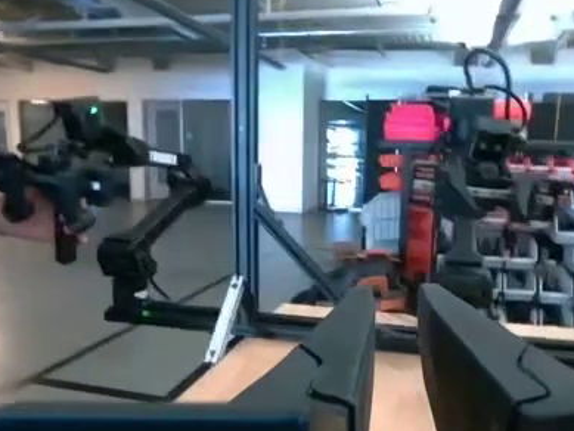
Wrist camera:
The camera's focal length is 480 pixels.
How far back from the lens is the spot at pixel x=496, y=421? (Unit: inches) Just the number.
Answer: 2.4
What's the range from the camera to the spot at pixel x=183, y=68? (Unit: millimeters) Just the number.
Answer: 5418
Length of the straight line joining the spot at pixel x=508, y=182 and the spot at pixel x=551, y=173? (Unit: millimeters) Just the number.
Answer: 1816
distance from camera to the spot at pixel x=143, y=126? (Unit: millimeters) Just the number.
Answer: 5534
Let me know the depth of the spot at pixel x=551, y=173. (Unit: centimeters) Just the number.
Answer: 208.3
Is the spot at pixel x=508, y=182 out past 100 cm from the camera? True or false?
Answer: false
